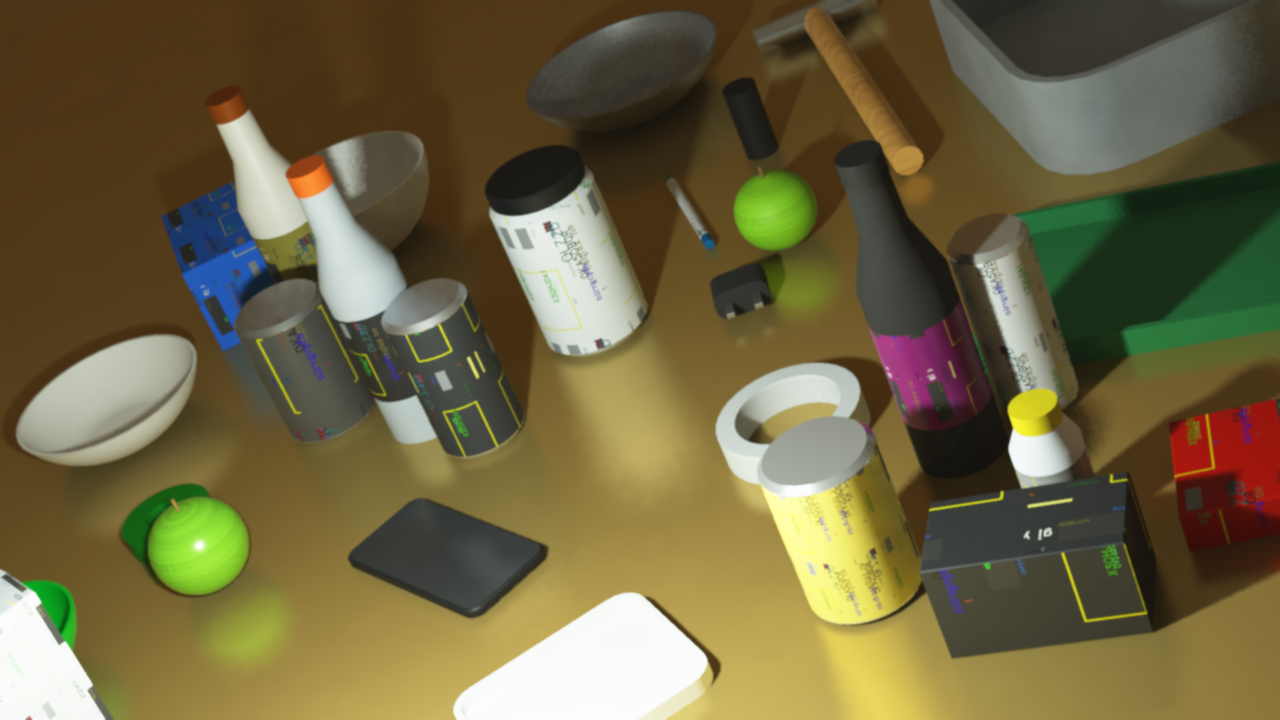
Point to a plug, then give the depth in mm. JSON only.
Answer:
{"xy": [740, 291], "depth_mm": 1833}

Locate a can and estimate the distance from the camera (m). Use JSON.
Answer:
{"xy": [453, 368], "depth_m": 1.766}

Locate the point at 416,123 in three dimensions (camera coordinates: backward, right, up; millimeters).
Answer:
(-2336, -212, 224)

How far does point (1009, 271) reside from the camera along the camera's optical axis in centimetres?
154.1

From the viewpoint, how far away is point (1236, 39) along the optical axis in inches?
70.64

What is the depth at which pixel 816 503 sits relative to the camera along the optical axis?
1446 mm

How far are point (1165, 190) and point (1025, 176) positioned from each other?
144 millimetres

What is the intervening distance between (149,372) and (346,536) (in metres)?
0.37

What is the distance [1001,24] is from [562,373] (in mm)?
509

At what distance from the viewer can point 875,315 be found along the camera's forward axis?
1.53 metres

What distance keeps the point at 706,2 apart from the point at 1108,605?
1065mm

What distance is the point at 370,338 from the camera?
1.81m

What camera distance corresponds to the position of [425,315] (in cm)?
175.4

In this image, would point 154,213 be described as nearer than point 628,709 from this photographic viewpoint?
No

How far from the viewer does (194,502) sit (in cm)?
177.0

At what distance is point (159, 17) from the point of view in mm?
2829

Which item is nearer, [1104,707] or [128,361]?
[1104,707]

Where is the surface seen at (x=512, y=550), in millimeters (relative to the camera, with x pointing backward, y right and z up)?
(-1682, -87, -130)

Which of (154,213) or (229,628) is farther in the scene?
(154,213)
